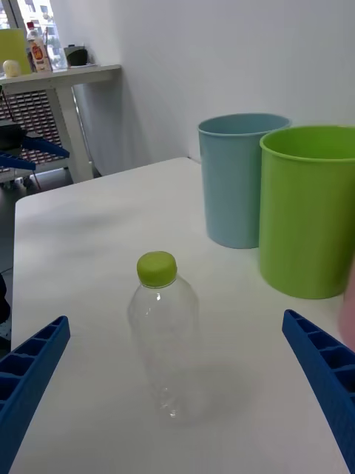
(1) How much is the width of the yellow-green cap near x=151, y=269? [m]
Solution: 0.030 meters
